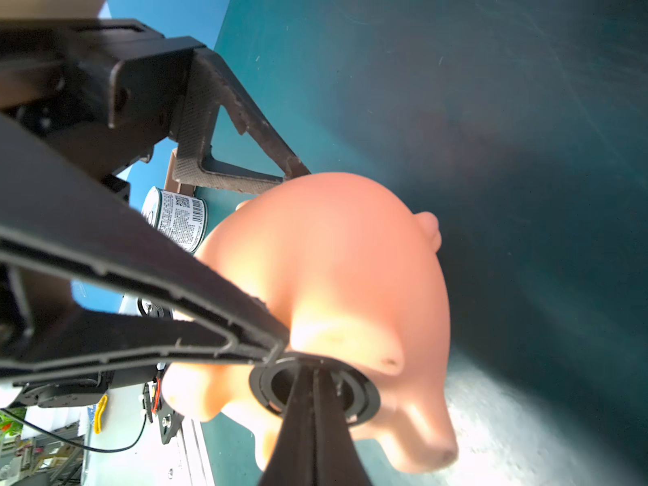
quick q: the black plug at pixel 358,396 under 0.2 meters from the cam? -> yes
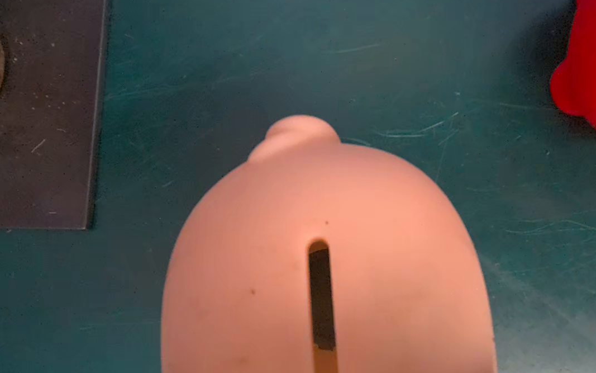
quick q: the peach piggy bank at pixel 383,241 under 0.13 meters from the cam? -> yes
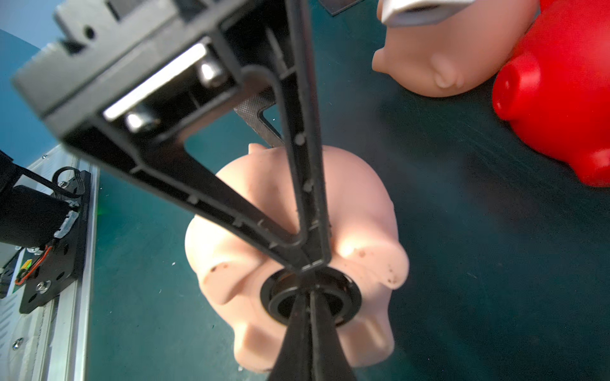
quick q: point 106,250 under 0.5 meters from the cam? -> yes
